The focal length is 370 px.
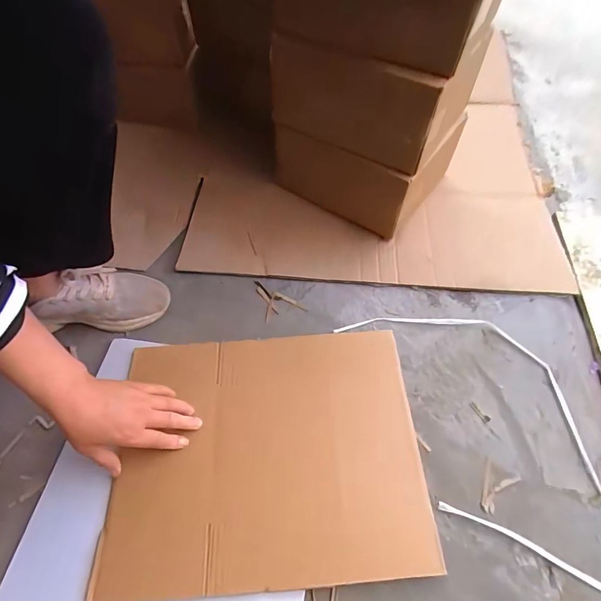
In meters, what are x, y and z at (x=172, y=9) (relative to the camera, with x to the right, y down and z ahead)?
(-0.233, -0.529, 0.676)

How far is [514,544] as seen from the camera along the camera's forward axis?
0.43 metres

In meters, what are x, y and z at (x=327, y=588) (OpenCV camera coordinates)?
(0.029, 0.310, 0.401)

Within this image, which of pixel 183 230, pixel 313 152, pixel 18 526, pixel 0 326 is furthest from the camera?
pixel 183 230

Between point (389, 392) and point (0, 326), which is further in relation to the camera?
point (389, 392)

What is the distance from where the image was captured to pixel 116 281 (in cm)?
56.7

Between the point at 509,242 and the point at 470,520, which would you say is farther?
the point at 509,242

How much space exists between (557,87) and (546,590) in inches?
46.01

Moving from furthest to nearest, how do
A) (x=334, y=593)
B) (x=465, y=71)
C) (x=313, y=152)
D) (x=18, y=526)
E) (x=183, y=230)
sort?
(x=183, y=230), (x=313, y=152), (x=465, y=71), (x=18, y=526), (x=334, y=593)

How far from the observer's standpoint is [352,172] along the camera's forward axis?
61.6 cm

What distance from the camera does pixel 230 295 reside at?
2.033 ft

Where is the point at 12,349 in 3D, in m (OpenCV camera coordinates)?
(-0.266, 0.045, 0.343)

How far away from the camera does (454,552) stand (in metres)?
0.43

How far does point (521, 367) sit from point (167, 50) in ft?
2.96

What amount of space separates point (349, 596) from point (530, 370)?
389mm

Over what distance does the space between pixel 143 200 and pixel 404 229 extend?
0.51m

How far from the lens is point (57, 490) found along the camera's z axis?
46.3 cm

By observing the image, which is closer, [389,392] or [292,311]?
[389,392]

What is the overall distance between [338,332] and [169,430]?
0.885 ft

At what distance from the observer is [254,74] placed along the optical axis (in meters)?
0.82

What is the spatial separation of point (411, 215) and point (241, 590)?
61.9cm

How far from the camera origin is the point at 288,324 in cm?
59.0

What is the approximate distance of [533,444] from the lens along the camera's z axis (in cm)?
49.0
